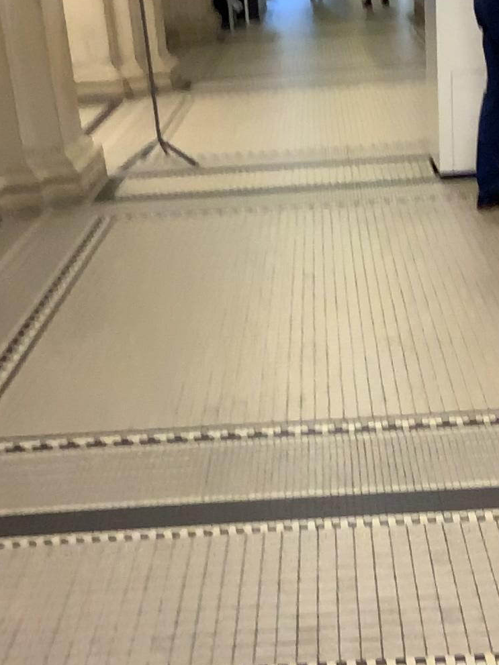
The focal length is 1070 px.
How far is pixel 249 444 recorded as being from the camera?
3.04m

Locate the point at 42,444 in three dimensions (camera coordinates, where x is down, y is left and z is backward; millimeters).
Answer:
(323, 594, -3144)

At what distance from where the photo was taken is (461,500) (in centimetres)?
265

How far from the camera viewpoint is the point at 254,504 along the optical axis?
2727 mm

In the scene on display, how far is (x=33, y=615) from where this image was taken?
2.40 metres

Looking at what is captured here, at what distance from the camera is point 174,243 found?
479cm

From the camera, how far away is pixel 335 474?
2839mm

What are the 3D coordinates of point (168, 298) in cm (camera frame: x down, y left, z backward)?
(-13, 31, -416)

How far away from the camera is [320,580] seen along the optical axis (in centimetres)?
240

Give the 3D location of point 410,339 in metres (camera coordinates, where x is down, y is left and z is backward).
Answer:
(0.02, -0.54, -3.59)

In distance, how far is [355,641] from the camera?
86.6 inches

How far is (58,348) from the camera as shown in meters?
3.80
